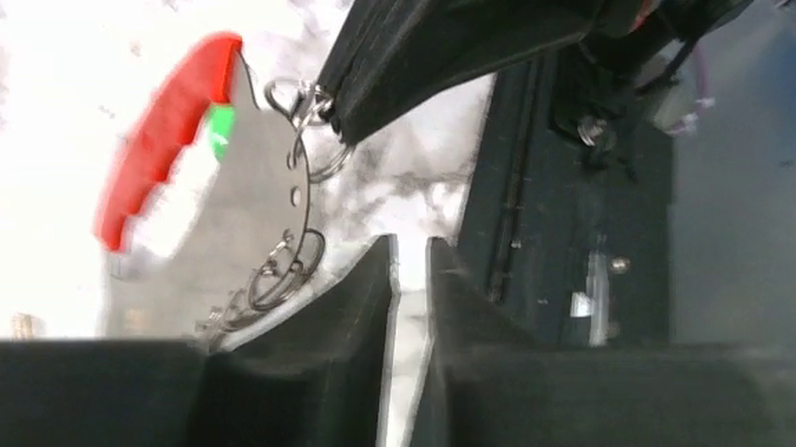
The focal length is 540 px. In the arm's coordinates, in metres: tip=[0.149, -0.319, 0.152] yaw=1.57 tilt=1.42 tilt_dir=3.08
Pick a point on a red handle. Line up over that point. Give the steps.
Red handle: pixel (201, 80)
Spot straight below the gripper: (312, 353)
Gap right in the picture ≈ -0.063 m
Gap up in the picture ≈ 0.042 m
Picture right, in the arm's axes = (cos(yaw), sin(yaw)) = (cos(1.57), sin(1.57)) = (0.001, 1.000)
Picture up, in the arm's axes = (-sin(yaw), cos(yaw)) = (-1.000, 0.001)
Move = gap right × picture right + gap up × picture up = -0.063 × (0.001, 1.000) + 0.042 × (-1.000, 0.001) = (-0.042, -0.063) m
New position = tip + move = (0.149, -0.319) + (-0.042, -0.063) = (0.107, -0.382) m
Length of the move = √((-0.042)² + (-0.063)²) = 0.076 m
Lined up before the move (within 0.02 m)? 0.076 ≥ 0.02, so no
